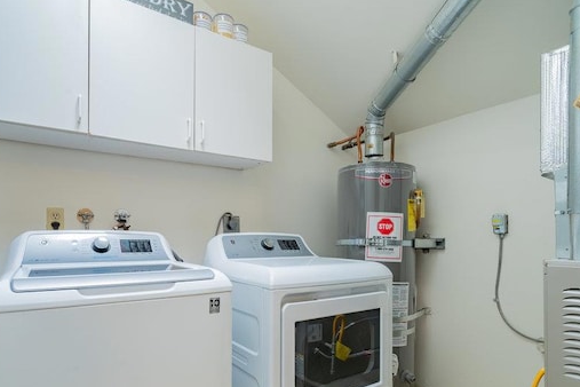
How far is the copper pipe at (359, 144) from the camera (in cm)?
249.3
